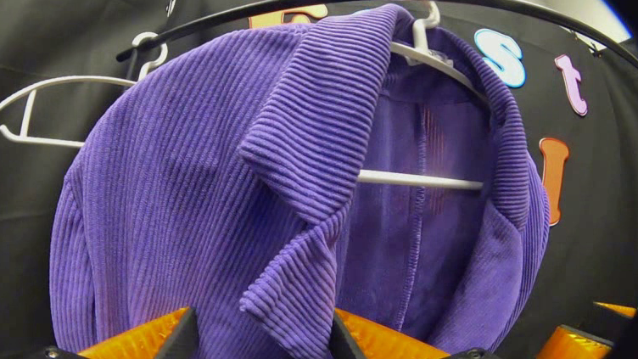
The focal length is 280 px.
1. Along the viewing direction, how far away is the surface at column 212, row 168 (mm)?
approximately 109 mm
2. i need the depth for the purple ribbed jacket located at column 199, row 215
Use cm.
approximately 10.8 cm
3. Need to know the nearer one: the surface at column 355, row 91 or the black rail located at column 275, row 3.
the surface at column 355, row 91
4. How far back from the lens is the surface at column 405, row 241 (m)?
approximately 0.192 m
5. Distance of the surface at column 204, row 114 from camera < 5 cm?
no
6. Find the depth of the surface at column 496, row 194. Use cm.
approximately 16.2 cm
